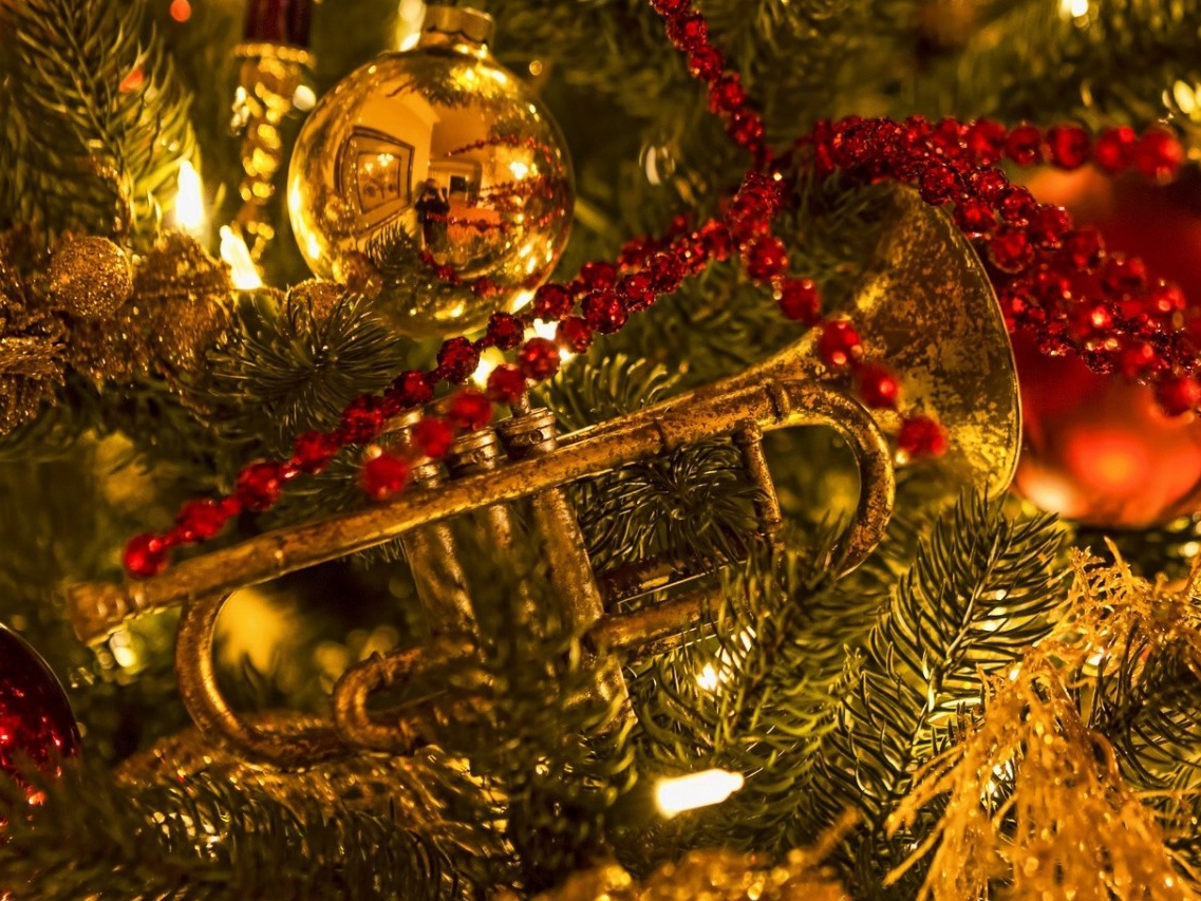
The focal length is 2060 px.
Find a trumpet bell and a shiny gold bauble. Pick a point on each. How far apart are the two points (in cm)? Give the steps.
Trumpet bell: at (932, 344), depth ≈ 45.6 cm
Shiny gold bauble: at (433, 182), depth ≈ 43.5 cm
Offset across the image ≈ 11.1 cm
Depth offset = 45.6 - 43.5 = 2.1 cm
Distance = √(offset across the image² + depth offset²) = √(11.1² + 2.1²) = 11.3 cm
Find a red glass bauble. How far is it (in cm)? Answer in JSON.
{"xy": [1118, 413], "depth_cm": 47.7}
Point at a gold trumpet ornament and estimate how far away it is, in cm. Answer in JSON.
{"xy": [538, 474], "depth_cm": 41.0}
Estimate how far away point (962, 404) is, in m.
0.455
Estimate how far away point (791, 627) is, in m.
0.427
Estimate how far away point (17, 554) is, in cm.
57.7
